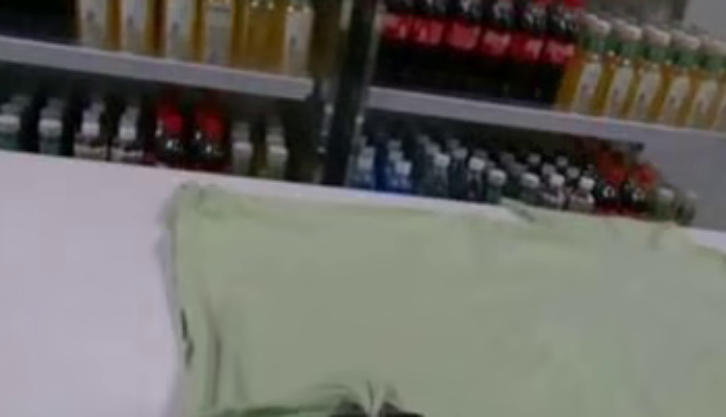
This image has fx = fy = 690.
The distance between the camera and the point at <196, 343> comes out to 0.39 m.
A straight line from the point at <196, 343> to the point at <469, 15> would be 1.13 m long.
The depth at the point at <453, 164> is 1.53 m.
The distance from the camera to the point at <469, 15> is 1.37 m.
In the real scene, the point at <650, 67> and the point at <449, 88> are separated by 0.44 m, point to point.
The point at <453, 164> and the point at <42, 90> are 0.89 m apart.
